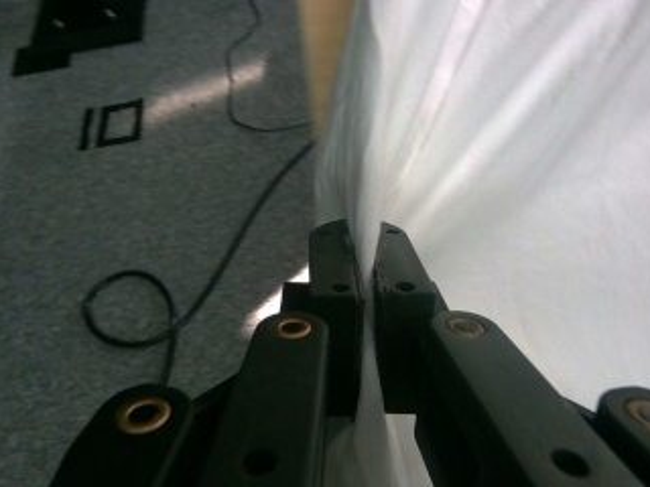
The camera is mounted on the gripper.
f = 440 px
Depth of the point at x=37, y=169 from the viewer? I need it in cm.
85.7 centimeters

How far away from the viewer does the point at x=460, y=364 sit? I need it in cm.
6.5 centimeters

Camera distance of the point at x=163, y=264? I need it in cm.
74.7 centimeters

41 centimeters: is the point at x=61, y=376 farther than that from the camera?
yes

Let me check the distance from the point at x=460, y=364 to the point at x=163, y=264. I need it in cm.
74.3 centimeters

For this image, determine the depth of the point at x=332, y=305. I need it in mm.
80 millimeters

